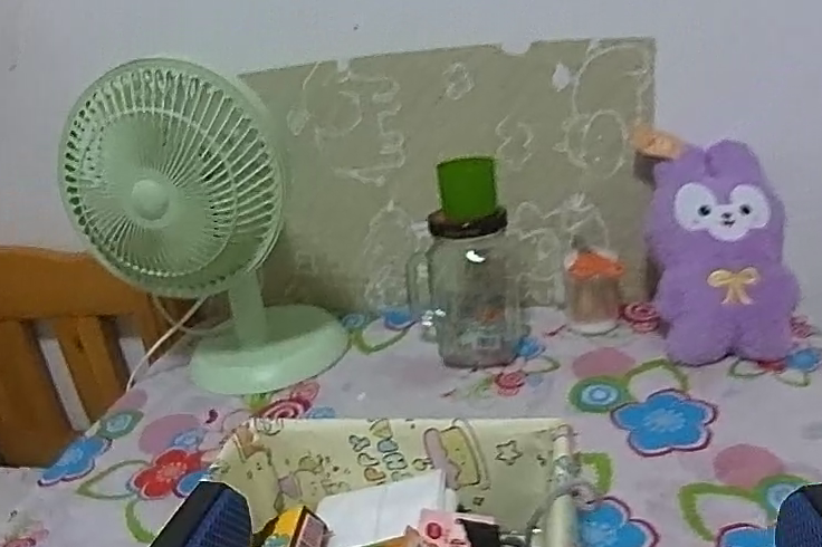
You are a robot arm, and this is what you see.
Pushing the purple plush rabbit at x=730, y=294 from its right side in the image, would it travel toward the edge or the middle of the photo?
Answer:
The middle.
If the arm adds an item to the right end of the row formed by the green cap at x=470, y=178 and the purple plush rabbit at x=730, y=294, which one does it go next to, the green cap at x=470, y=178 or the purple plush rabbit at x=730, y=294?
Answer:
The purple plush rabbit.
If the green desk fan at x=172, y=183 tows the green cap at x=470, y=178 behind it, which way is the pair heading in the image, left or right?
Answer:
Left.
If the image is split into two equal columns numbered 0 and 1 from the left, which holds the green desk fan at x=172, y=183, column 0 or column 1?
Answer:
Column 0.
